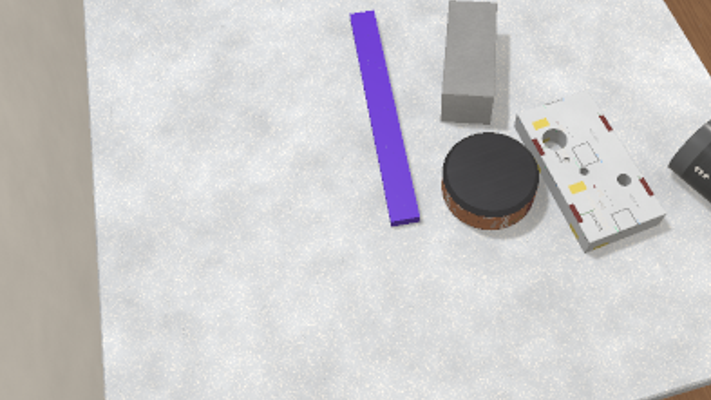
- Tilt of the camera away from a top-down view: 27°
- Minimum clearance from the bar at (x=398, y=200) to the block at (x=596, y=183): 4.3 inches
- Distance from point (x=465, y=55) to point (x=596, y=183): 6.6 inches
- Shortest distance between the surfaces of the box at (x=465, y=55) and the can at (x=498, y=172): 1.1 inches
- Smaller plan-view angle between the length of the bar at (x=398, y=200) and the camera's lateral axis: 81°
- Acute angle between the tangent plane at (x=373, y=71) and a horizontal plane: 1°
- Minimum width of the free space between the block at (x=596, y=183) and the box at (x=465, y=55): 0.9 inches
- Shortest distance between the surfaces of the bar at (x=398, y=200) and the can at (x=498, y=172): 1.0 inches
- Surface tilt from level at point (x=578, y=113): 0°
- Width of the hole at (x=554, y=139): 0.9 inches
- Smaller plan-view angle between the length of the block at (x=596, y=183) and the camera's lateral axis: 71°
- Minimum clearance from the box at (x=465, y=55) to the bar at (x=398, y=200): 1.6 inches
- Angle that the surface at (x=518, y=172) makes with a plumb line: 90°
